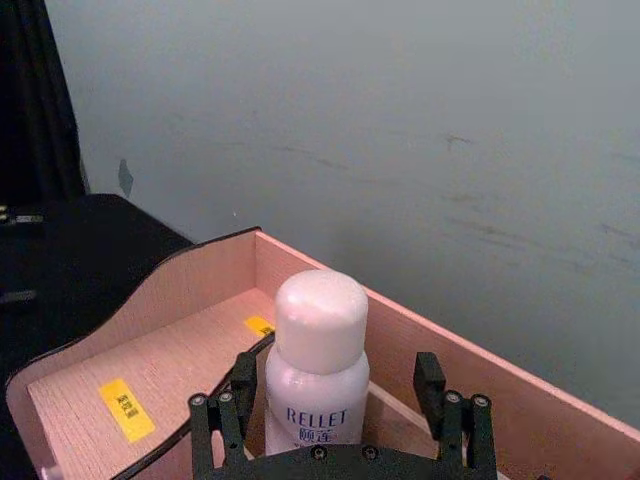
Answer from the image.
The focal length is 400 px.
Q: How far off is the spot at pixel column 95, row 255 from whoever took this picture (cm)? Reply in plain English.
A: The distance from the camera to the spot at pixel column 95, row 255 is 54.9 cm.
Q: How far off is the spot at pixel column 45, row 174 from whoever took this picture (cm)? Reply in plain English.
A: The distance from the camera to the spot at pixel column 45, row 174 is 81.3 cm.
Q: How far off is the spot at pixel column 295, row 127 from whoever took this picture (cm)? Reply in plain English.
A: The distance from the camera to the spot at pixel column 295, row 127 is 38.7 cm.
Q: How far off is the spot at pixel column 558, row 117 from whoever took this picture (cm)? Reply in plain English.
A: The distance from the camera to the spot at pixel column 558, row 117 is 23.4 cm.
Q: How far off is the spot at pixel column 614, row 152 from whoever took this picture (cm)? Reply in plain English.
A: The distance from the camera to the spot at pixel column 614, row 152 is 22.1 cm.
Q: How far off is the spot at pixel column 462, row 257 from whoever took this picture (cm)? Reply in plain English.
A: The distance from the camera to the spot at pixel column 462, row 257 is 30.6 cm.
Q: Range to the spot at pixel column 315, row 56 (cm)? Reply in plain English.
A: The photo places the spot at pixel column 315, row 56 at a depth of 34.4 cm.
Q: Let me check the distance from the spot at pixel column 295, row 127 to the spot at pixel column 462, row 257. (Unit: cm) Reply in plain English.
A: The estimated distance from the spot at pixel column 462, row 257 to the spot at pixel column 295, row 127 is 20.0 cm.
